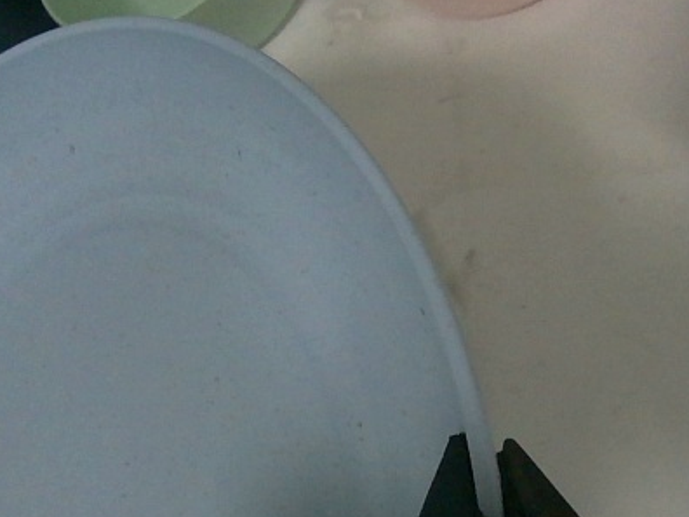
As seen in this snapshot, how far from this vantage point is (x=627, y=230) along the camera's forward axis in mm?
220

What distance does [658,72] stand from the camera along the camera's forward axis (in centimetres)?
23.5

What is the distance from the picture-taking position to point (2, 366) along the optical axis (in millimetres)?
180

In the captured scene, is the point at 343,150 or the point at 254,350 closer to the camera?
the point at 343,150

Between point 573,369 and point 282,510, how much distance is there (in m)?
0.12

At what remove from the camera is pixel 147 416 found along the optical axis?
0.15 metres

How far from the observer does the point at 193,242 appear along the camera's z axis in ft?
0.51

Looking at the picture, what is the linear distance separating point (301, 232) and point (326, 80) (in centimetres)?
16.8

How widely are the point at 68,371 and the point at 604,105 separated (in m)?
0.19

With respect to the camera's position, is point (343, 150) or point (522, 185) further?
point (522, 185)

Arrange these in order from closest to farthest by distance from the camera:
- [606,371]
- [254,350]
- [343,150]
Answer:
[343,150] → [254,350] → [606,371]

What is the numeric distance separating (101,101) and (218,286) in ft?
0.17

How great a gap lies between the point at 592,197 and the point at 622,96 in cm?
3.9

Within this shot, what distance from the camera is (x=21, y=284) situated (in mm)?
185

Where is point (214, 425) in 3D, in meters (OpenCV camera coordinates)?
(-0.026, 0.034, 0.140)

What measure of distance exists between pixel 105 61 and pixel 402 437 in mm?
106

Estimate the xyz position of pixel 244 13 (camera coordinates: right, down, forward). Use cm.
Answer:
(-3.9, -9.7, 28.3)

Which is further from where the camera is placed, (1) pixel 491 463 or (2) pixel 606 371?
(2) pixel 606 371

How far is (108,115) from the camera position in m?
0.17

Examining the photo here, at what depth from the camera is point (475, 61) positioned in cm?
26.6

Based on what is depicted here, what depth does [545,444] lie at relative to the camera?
8.17 inches

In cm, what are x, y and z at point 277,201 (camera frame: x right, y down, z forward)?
(-1.3, -1.1, 14.0)

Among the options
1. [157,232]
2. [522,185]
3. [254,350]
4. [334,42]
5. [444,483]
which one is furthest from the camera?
[334,42]
